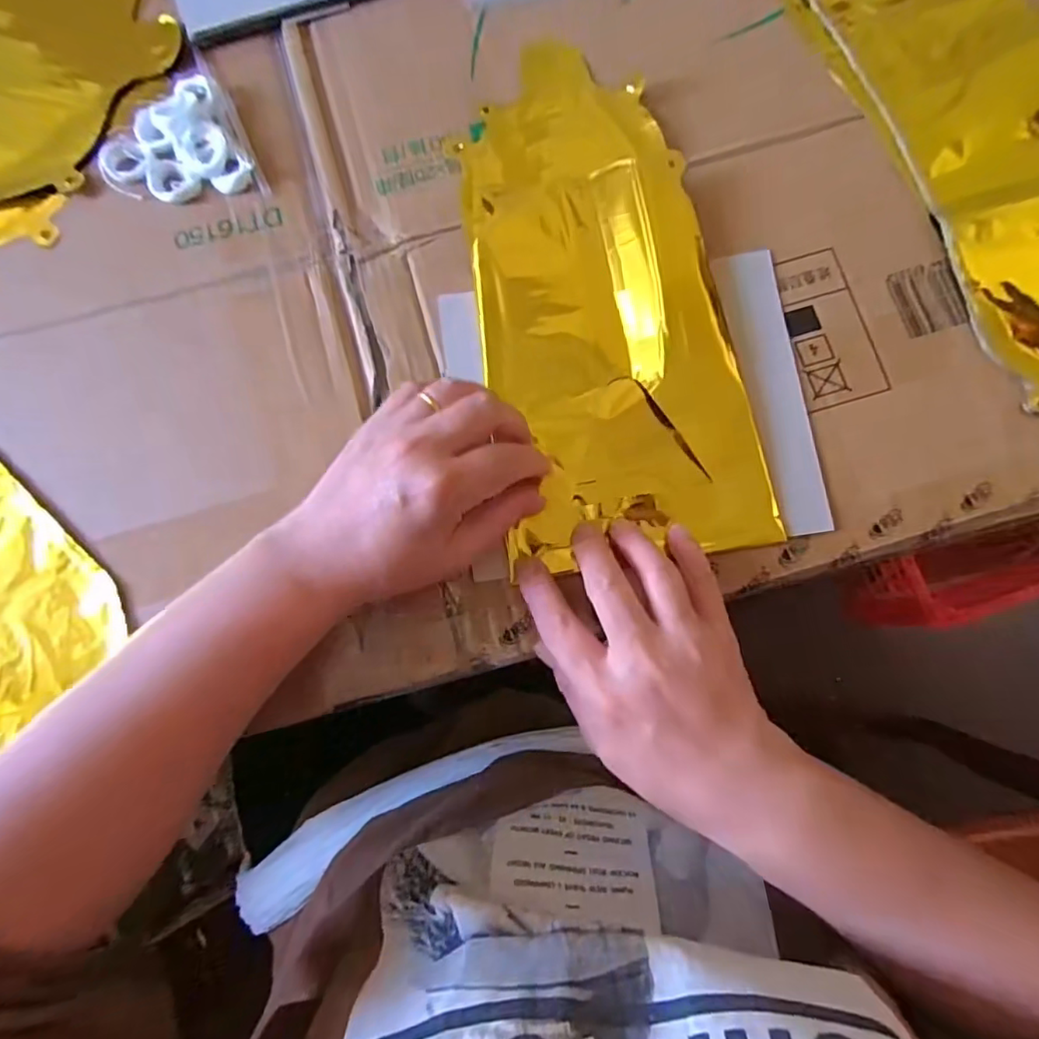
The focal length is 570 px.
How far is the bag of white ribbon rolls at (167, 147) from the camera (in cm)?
34.6
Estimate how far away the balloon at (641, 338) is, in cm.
32.4
